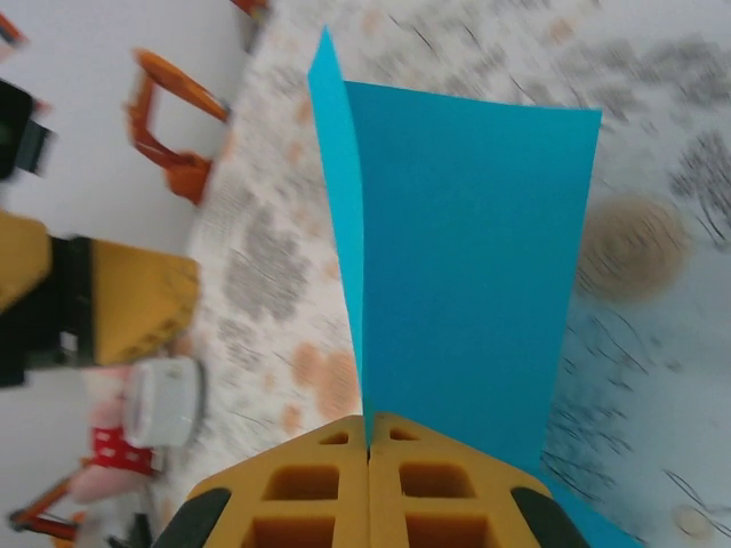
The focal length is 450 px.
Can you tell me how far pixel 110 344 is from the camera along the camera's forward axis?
0.20 metres

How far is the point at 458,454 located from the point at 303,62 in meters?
0.42

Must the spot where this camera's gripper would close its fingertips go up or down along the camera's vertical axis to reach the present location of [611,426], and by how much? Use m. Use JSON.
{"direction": "down", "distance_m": 0.019}

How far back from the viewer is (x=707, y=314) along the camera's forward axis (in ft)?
0.46

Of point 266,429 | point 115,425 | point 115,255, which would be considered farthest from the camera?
point 115,425

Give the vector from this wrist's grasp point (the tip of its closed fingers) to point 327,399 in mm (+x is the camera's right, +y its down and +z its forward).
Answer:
(-25, 44, 186)

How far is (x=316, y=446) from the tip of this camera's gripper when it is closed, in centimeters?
2.0

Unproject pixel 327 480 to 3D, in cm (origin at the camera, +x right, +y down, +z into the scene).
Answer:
(-0.6, 3.4, 7.3)

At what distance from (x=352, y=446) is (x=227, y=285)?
387mm

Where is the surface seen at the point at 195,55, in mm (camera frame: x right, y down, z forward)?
(-216, -275, 564)

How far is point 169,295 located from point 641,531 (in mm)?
191

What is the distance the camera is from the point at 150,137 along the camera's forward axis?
0.56m

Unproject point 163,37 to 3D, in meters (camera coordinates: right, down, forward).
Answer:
(-0.245, -0.285, 0.539)

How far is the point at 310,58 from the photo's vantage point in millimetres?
410

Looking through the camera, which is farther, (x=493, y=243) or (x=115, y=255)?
(x=115, y=255)

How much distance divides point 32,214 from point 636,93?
59.6 cm

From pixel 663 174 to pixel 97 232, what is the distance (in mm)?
594

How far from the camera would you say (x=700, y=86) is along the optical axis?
0.16m

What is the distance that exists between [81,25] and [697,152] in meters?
0.59

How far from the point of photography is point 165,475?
17.96 inches

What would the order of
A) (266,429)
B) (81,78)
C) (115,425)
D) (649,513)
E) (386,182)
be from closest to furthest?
(386,182) < (649,513) < (266,429) < (115,425) < (81,78)

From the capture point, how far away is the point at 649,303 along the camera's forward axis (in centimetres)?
15.4

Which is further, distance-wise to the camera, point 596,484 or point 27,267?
point 596,484

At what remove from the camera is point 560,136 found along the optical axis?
0.12m

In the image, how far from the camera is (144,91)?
1.782ft

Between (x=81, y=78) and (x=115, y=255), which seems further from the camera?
(x=81, y=78)

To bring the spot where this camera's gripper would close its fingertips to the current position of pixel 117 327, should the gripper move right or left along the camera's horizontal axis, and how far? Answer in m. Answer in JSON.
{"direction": "left", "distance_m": 0.110}
